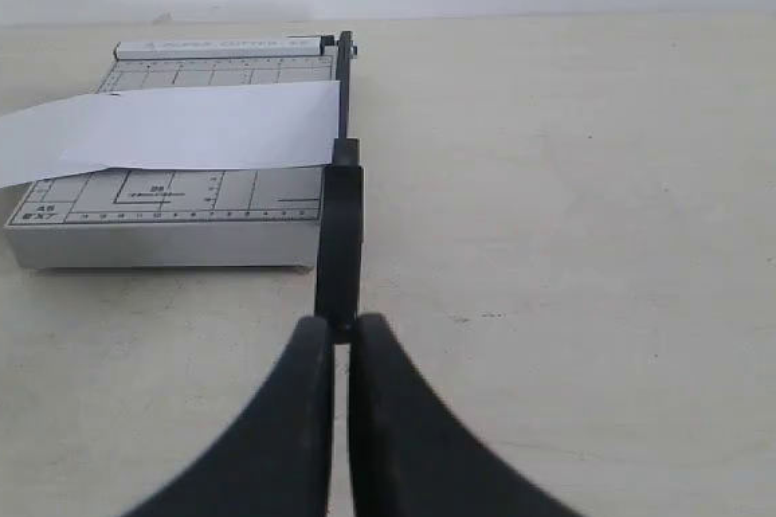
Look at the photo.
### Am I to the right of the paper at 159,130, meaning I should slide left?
Yes

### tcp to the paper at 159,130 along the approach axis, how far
About 12.7 inches.

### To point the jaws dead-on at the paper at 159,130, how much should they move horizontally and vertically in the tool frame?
Aligning the claw with the paper at 159,130 in gripper coordinates takes 4.7 inches left and 1.9 inches down.

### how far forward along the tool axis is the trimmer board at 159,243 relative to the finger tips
9.3 inches more.

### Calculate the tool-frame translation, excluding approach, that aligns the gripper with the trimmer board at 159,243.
The gripper should go 4.0 inches left and 3.5 inches down.

